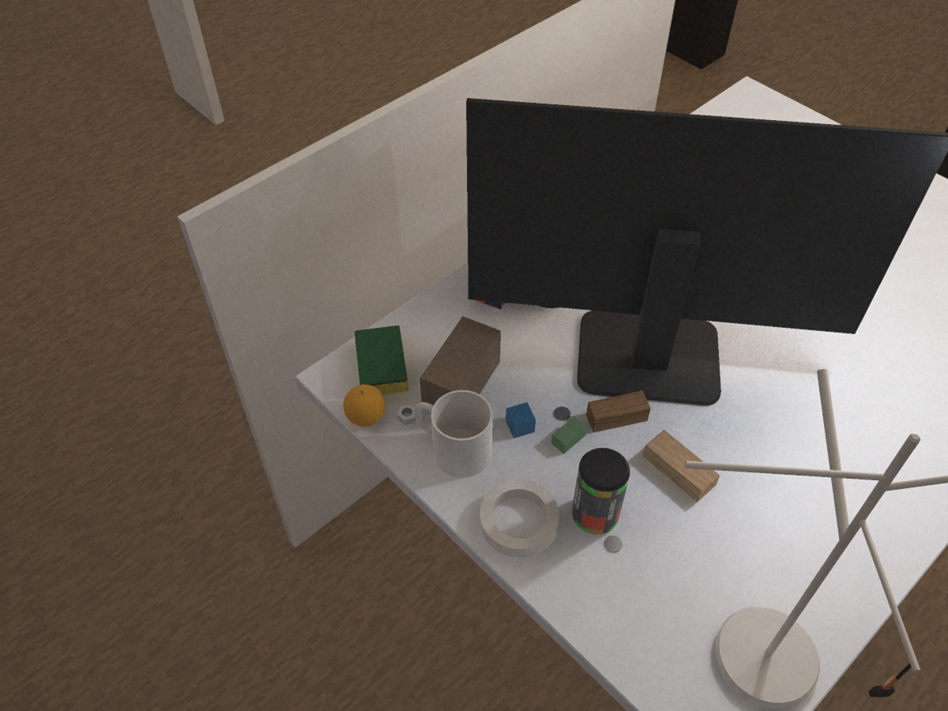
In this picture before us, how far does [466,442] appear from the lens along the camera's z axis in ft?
4.000

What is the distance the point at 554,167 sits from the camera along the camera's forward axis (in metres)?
1.152

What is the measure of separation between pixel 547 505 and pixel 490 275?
344 mm

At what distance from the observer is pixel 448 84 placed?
5.239 ft

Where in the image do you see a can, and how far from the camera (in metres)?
(600,490), 1.139 metres

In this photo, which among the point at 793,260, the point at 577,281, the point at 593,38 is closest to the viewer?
the point at 793,260

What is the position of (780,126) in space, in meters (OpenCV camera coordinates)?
(0.363, -0.272, 1.063)

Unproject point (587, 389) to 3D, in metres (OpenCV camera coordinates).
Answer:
(0.174, 0.051, 1.376)

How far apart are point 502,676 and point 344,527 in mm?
531

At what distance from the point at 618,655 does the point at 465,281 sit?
0.676 m

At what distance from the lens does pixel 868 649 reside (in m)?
2.024

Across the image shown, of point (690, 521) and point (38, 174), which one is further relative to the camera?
point (38, 174)

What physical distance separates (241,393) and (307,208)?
0.397 meters

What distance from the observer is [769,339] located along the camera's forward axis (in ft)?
4.758

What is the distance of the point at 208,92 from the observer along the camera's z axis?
3132 millimetres

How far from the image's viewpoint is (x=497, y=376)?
1404 mm

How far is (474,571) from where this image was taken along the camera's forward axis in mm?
2146

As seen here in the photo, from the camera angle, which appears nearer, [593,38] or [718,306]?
[718,306]
